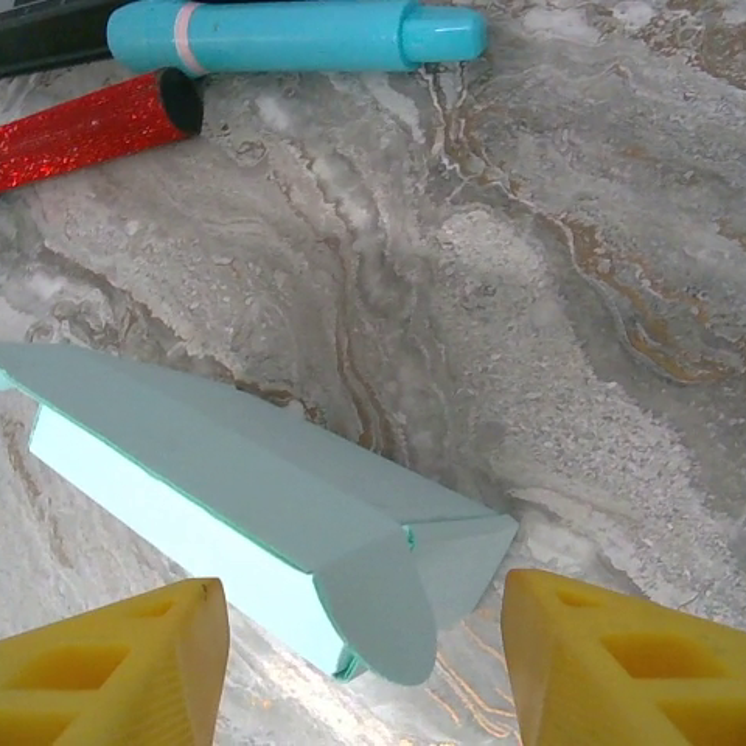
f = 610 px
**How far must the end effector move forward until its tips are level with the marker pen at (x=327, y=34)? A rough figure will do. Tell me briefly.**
0.27 m along the approach axis.

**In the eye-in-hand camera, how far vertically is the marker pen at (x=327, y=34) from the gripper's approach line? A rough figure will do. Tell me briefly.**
0.10 m up in the tool frame.

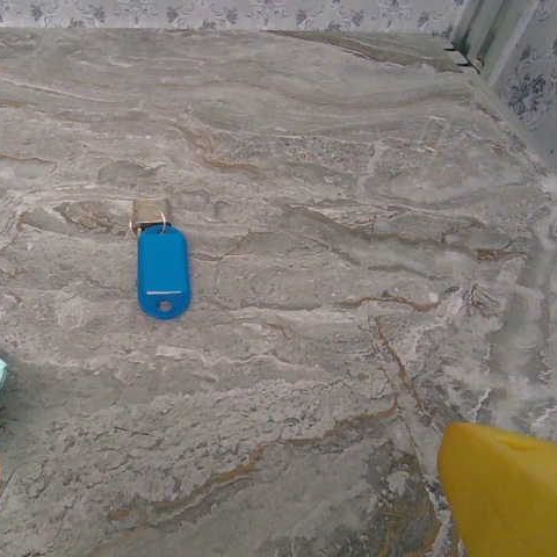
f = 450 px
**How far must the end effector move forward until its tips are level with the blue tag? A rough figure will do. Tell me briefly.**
0.10 m along the approach axis.

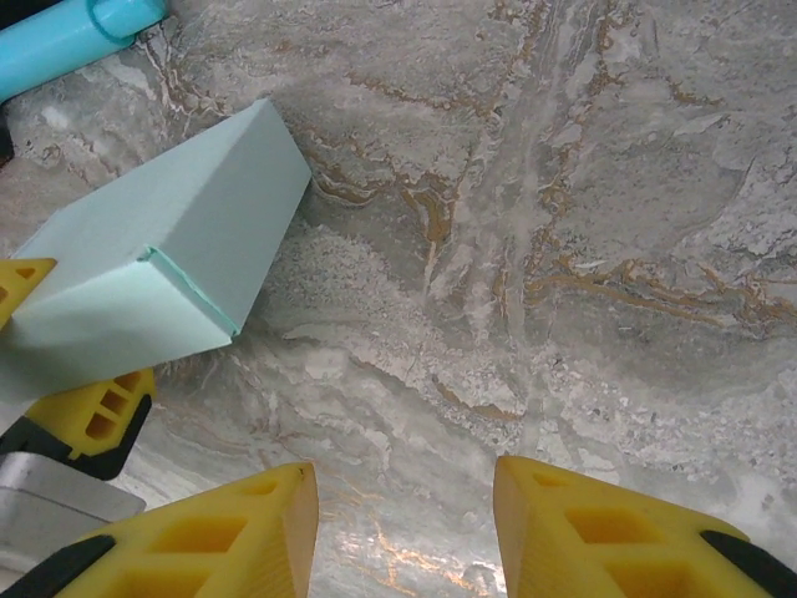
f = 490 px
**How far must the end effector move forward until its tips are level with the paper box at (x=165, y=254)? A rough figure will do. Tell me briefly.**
0.07 m along the approach axis.

